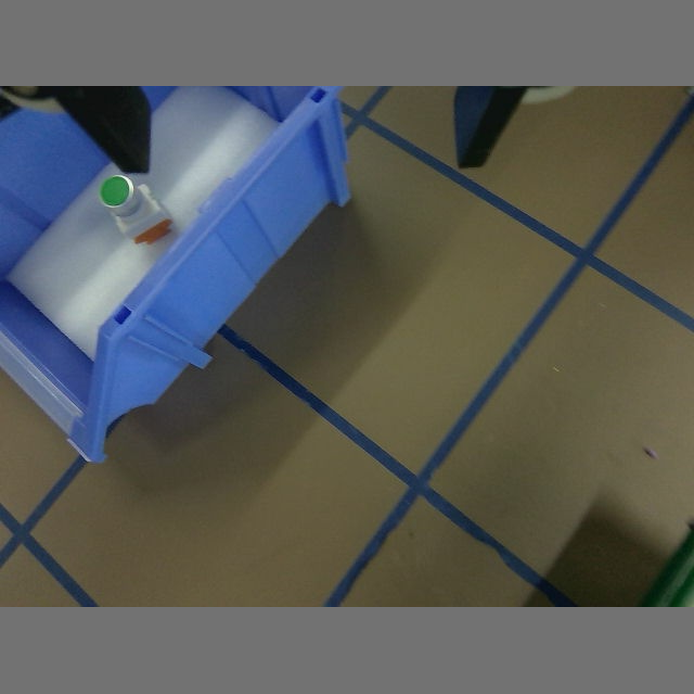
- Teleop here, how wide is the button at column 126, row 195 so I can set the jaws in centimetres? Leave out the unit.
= 2.8
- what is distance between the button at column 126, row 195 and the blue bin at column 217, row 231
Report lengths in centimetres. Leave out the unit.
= 14.7
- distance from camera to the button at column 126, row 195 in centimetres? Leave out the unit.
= 41.8
